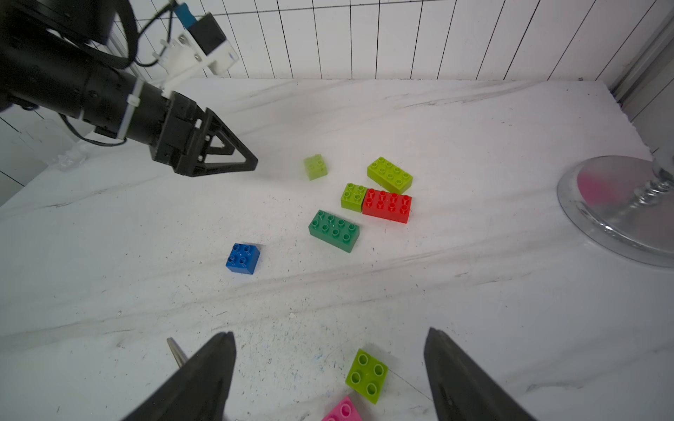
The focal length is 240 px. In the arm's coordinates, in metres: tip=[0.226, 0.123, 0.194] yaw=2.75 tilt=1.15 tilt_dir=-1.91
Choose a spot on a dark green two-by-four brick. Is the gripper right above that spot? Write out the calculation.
Dark green two-by-four brick: at (331, 228)
Going straight down, the gripper lands at: (349, 386)
Gap right in the image: about -0.017 m
Gap up in the image: about 0.165 m
Image right, in the arm's axes = (cos(yaw), sin(yaw)) = (cos(2.75), sin(2.75)) = (-0.924, 0.382)
Image up, in the arm's axes = (-sin(yaw), cos(yaw)) = (-0.382, -0.924)
Move = gap right * image right + gap up * image up = -0.017 * (-0.924, 0.382) + 0.165 * (-0.382, -0.924) = (-0.047, -0.159) m
Goal = tip + move = (0.226, 0.123) + (-0.047, -0.159) = (0.179, -0.036) m
Distance to move = sqrt((-0.047)^2 + (-0.159)^2) = 0.166 m
Lined up (within 0.02 m)? 0.166 >= 0.02, so no
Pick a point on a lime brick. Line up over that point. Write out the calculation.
Lime brick: at (384, 173)
Going straight down, the gripper lands at: (349, 386)
Gap right in the image: about 0.067 m
Gap up in the image: about 0.254 m
Image right, in the arm's axes = (cos(yaw), sin(yaw)) = (cos(2.75), sin(2.75)) = (-0.924, 0.382)
Image up, in the arm's axes = (-sin(yaw), cos(yaw)) = (-0.382, -0.924)
Move = gap right * image right + gap up * image up = 0.067 * (-0.924, 0.382) + 0.254 * (-0.382, -0.924) = (-0.159, -0.209) m
Goal = tip + move = (0.226, 0.123) + (-0.159, -0.209) = (0.067, -0.086) m
Distance to move = sqrt((-0.159)^2 + (-0.209)^2) = 0.263 m
Lined up to begin with (within 0.02 m)? 0.263 >= 0.02, so no
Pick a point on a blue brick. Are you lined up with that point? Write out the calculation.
Blue brick: at (244, 255)
Going straight down, the gripper lands at: (349, 386)
Gap right in the image: about -0.133 m
Gap up in the image: about 0.134 m
Image right, in the arm's axes = (cos(yaw), sin(yaw)) = (cos(2.75), sin(2.75)) = (-0.924, 0.382)
Image up, in the arm's axes = (-sin(yaw), cos(yaw)) = (-0.382, -0.924)
Move = gap right * image right + gap up * image up = -0.133 * (-0.924, 0.382) + 0.134 * (-0.382, -0.924) = (0.072, -0.175) m
Goal = tip + move = (0.226, 0.123) + (0.072, -0.175) = (0.298, -0.052) m
Distance to move = sqrt(0.072^2 + (-0.175)^2) = 0.189 m
Lined up (within 0.02 m)? 0.189 >= 0.02, so no
